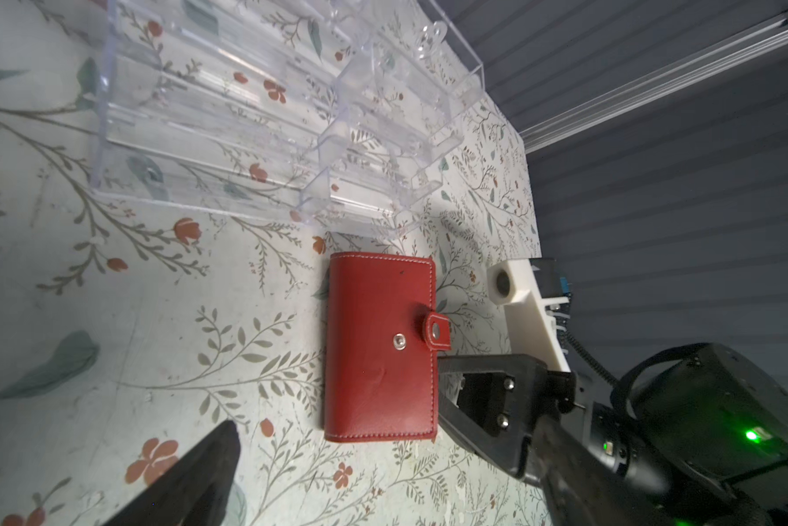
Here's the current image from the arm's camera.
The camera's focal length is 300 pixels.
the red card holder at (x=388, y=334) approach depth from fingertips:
3.2 in
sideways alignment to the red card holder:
0.1 in right
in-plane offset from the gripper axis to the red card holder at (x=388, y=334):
0.1 in right, then 1.1 in down
